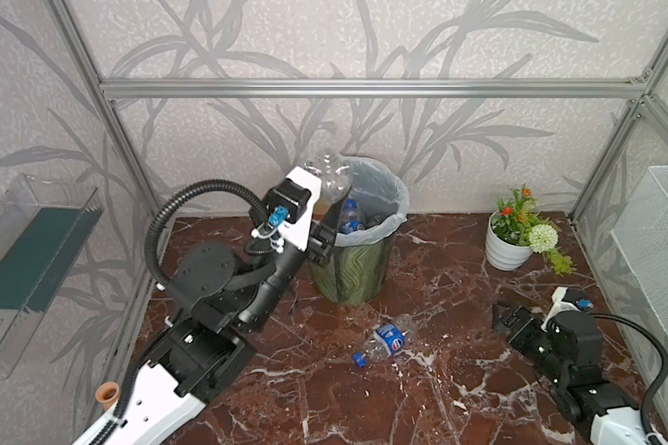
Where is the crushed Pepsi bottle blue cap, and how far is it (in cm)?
(389, 339), 94.1 cm
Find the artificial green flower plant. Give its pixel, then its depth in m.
(518, 218), 1.009 m
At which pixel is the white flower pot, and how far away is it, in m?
(505, 255), 1.053 m
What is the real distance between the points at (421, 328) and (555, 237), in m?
0.362
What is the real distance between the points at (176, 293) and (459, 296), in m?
0.794
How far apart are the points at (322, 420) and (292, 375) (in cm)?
11.7
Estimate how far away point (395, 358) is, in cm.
95.7
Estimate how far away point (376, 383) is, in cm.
92.4
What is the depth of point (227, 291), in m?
0.397
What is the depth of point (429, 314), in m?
1.028
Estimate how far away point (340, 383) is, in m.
0.924
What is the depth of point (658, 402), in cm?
94.1
